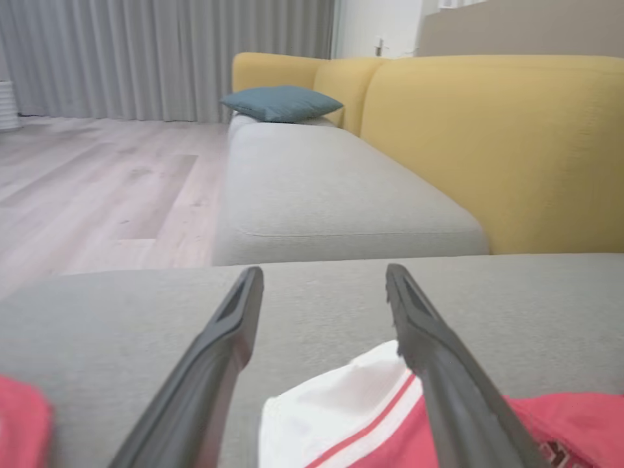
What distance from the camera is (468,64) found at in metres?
0.848

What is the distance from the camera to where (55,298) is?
13.09 inches

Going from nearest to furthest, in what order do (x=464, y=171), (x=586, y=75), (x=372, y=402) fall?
1. (x=372, y=402)
2. (x=586, y=75)
3. (x=464, y=171)

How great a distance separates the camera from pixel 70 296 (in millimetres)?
336

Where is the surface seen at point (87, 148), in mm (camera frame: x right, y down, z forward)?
(-1542, -588, 2215)

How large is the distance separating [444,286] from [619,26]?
0.859 m

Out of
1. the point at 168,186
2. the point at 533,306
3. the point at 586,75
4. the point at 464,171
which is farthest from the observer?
the point at 168,186

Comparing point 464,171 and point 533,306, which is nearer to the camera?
point 533,306

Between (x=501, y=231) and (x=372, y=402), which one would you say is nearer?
(x=372, y=402)

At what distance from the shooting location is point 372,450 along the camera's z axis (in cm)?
16.7

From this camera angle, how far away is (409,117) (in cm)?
109.2

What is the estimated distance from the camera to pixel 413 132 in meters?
1.060

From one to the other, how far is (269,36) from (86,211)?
271.9 cm

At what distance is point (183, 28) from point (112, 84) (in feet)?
2.882

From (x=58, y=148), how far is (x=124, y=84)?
1.342 meters

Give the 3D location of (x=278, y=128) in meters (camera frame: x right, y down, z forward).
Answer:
(-0.134, -0.428, 1.310)

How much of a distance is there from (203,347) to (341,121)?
1843 mm

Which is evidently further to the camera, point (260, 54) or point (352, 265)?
point (260, 54)

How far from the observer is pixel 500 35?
108.1cm

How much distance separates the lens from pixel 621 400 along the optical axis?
21.7 centimetres

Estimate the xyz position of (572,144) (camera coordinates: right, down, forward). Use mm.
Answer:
(465, -160, 543)

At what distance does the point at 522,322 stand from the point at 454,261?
0.142 meters

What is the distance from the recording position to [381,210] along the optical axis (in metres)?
0.638
